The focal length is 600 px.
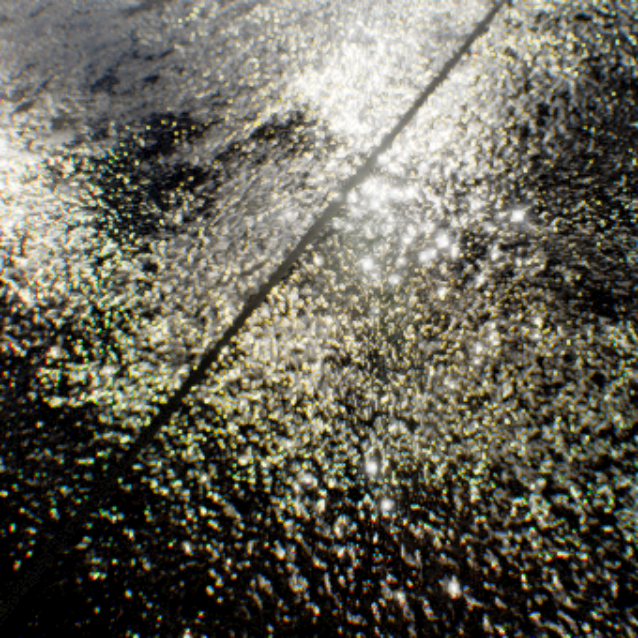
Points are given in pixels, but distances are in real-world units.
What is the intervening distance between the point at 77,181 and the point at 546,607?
2795 millimetres

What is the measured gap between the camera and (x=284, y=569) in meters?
1.54

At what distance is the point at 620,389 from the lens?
4.84 ft

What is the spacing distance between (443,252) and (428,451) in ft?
2.21

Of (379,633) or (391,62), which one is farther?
(391,62)

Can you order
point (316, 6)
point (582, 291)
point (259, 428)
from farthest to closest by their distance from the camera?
point (316, 6), point (259, 428), point (582, 291)

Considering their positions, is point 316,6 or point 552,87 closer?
point 552,87

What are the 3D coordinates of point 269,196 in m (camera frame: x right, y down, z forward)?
(-0.20, -0.52, 2.46)

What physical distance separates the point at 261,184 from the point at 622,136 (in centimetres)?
143

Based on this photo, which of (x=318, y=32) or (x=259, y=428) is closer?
(x=259, y=428)

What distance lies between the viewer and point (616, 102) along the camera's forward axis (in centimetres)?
207

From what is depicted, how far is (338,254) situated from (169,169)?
46.9 inches

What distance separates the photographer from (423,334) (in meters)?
1.78

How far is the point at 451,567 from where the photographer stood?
1402 mm

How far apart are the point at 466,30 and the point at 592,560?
94.8 inches

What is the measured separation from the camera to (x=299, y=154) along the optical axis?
2575mm

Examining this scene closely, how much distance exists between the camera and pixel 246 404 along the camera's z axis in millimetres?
1871

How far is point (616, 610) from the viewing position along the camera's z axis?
4.07 ft

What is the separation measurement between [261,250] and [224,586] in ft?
3.69

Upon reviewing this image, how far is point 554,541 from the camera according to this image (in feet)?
4.43

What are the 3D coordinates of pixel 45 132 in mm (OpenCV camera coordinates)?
(-1634, -1140, 3633)

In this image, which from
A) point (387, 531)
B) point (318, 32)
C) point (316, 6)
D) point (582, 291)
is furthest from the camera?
point (316, 6)

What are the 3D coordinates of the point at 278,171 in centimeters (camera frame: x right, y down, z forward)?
(-17, -64, 255)
